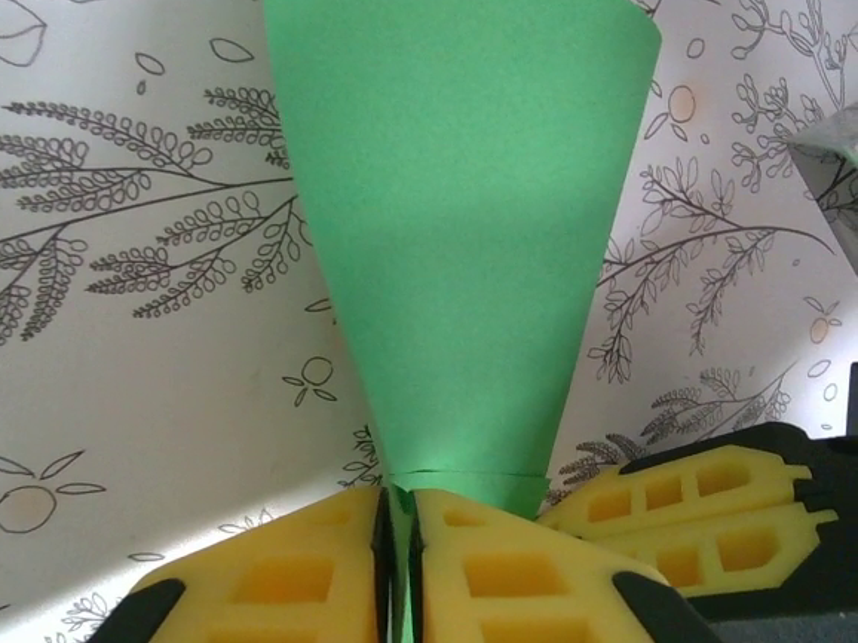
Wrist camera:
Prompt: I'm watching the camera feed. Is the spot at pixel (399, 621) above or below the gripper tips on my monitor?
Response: below

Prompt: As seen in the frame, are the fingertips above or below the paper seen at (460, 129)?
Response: below

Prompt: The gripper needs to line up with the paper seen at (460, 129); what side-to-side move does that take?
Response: 1.2 centimetres right

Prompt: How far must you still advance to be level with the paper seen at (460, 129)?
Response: 4.5 centimetres

